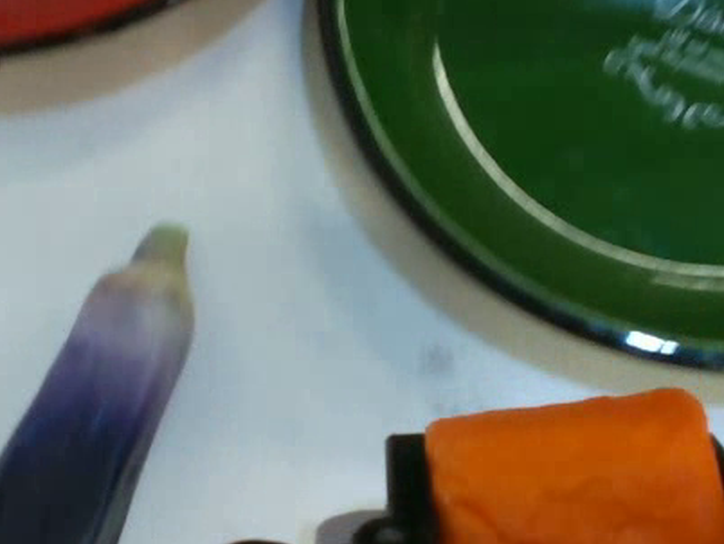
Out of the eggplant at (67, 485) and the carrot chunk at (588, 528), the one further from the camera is the eggplant.
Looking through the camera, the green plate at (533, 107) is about 320 mm away.
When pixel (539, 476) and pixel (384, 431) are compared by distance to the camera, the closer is pixel (539, 476).
